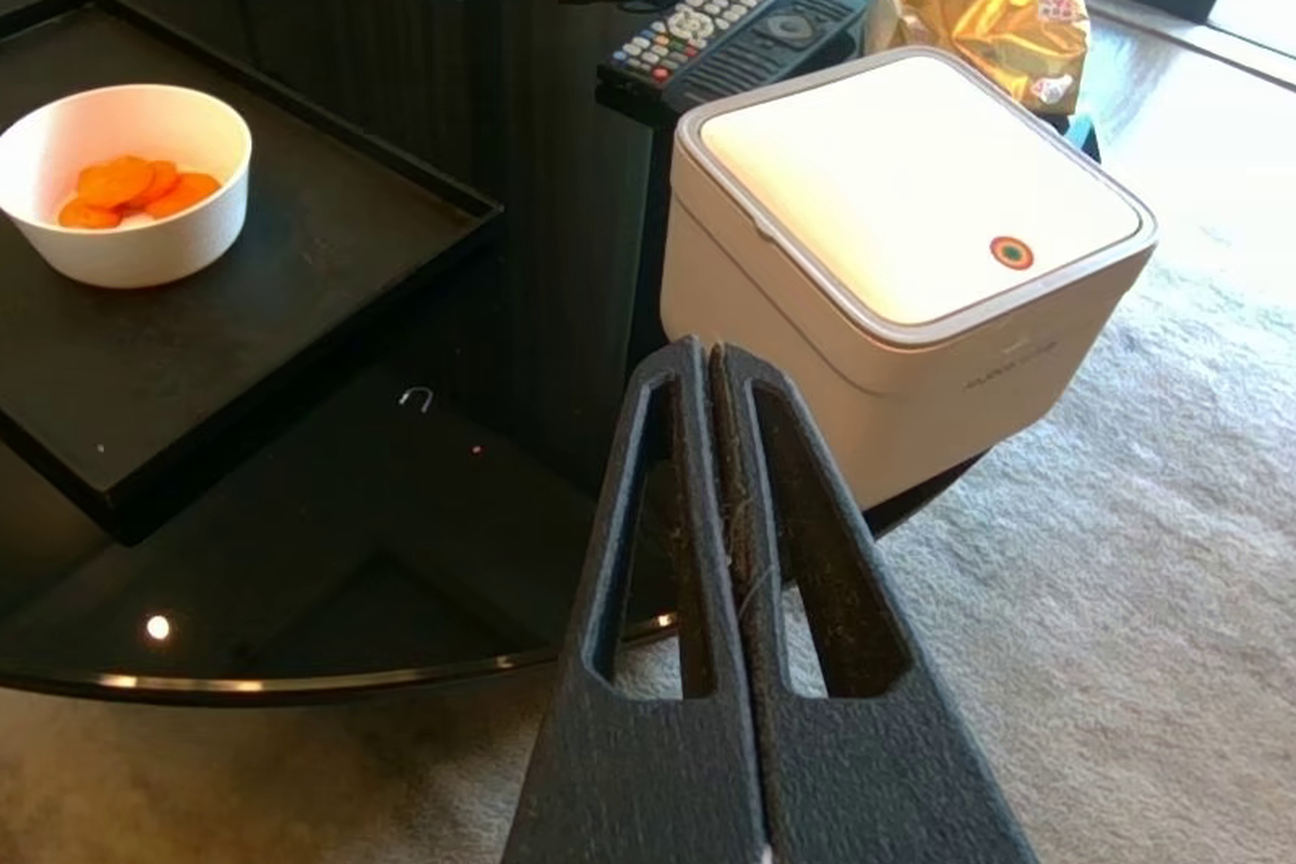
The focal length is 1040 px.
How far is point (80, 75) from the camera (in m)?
0.622
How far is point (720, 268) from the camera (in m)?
0.432
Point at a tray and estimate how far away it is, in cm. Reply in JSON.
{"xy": [122, 380], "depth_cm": 46.9}
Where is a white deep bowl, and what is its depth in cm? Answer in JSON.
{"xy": [150, 120], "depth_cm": 54.2}
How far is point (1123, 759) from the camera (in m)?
0.887
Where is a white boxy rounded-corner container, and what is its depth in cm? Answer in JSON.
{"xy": [907, 247], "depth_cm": 39.9}
